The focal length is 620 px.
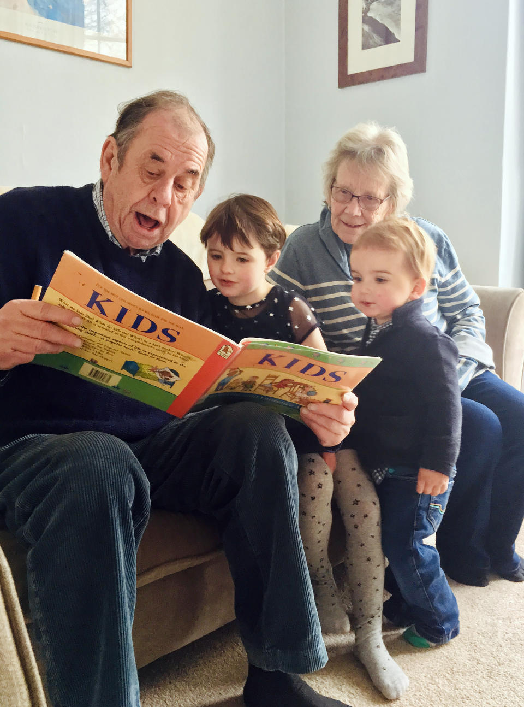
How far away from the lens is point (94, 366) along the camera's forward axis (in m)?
0.96

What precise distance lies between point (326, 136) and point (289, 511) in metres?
2.15

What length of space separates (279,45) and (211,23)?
0.44 metres

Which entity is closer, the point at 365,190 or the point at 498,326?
the point at 365,190

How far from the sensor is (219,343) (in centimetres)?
91

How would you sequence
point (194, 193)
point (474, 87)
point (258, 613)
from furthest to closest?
1. point (474, 87)
2. point (194, 193)
3. point (258, 613)

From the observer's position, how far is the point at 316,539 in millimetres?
1246

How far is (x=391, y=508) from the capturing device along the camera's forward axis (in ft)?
4.20

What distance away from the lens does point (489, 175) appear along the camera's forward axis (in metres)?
2.29

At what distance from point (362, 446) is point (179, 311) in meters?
0.49

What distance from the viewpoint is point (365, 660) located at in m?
1.21

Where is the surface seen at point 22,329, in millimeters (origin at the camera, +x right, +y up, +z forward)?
(-343, 34, 884)

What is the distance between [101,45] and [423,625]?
2.00m

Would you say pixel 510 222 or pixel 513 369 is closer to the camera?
pixel 513 369

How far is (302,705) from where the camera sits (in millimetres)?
1012

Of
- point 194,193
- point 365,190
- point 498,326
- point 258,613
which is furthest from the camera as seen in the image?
point 498,326

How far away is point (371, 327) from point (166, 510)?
1.97 ft

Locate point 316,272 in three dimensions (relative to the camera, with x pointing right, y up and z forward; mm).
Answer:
(135, 198, 1522)

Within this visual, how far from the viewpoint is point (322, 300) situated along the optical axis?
151cm

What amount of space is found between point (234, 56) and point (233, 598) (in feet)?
7.24

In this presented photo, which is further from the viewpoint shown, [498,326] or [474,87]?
[474,87]

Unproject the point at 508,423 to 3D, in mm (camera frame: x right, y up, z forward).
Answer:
(626, -178, 1566)

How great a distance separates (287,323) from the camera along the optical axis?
50.2 inches
